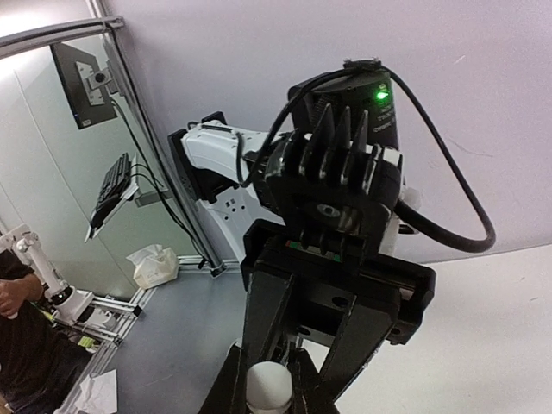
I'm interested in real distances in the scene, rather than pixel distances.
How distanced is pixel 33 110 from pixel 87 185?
0.57 meters

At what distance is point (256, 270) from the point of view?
13.8 centimetres

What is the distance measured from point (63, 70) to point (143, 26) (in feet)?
0.67

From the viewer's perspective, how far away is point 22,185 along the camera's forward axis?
65.38 inches

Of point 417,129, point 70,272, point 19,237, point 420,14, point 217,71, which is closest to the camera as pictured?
point 420,14

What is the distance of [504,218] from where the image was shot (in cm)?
54.1

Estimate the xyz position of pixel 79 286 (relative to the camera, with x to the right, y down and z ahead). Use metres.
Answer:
(-1.650, 0.685, 2.162)

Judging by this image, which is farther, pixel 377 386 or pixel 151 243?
pixel 151 243

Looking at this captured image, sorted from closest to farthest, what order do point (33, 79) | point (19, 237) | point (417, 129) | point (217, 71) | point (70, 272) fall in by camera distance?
1. point (417, 129)
2. point (217, 71)
3. point (19, 237)
4. point (33, 79)
5. point (70, 272)

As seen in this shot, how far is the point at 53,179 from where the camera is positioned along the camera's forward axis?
59.28 inches

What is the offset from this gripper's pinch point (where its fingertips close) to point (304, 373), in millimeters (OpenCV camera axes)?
(7, -4, -19)

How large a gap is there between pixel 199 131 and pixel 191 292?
0.59m

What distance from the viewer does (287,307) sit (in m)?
0.13

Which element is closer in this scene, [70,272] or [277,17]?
[277,17]

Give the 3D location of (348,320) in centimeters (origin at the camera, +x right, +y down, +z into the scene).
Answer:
(3.4, 4.8, 11.8)

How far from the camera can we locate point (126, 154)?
3.350ft

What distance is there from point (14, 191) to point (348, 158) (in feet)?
8.71

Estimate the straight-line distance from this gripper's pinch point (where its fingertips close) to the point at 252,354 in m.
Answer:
0.03

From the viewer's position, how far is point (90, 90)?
23.13 inches

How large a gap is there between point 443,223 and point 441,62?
353 millimetres

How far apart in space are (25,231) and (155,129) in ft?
1.62

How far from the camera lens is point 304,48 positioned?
0.50 meters

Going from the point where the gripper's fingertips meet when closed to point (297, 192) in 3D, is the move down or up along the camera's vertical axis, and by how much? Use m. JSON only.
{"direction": "up", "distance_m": 0.055}

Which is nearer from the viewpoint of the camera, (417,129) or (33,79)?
(417,129)

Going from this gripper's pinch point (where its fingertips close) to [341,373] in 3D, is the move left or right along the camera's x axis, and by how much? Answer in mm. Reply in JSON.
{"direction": "right", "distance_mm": 28}

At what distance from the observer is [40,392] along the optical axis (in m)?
0.66

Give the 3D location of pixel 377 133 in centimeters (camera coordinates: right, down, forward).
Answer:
(6.1, -4.2, 15.8)
